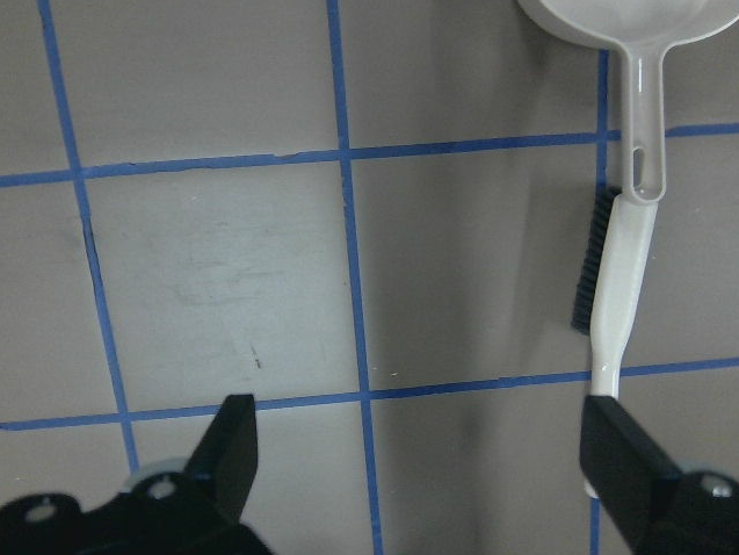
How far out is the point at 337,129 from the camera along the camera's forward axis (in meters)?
0.48

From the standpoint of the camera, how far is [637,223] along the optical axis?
1.493 ft

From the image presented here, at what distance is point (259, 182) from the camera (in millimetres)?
485

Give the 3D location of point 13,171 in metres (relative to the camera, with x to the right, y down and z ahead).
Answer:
(-0.311, -0.093, 0.471)

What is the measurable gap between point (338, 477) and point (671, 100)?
48.2 centimetres

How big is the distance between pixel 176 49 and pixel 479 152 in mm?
277

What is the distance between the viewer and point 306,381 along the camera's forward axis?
51.8cm

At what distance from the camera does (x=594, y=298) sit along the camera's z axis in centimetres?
47.7

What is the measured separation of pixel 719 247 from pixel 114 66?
0.59 m

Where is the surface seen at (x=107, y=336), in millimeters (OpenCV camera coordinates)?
(-243, 54, 500)

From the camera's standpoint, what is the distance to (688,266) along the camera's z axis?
52.9cm

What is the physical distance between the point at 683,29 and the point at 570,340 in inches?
11.37

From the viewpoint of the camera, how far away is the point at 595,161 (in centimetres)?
49.8

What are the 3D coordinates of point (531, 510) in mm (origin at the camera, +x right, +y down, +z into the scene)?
(166, 238, 548)

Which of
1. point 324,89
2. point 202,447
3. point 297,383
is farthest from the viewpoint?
point 297,383

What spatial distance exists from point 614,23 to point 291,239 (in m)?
0.35

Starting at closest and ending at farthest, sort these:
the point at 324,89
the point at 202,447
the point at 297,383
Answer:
1. the point at 202,447
2. the point at 324,89
3. the point at 297,383

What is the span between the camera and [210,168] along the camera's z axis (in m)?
0.48

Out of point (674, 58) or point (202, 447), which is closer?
point (202, 447)

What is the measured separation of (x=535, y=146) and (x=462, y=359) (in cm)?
21.1

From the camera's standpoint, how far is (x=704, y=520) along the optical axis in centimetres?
9.1

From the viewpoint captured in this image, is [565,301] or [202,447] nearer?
[202,447]
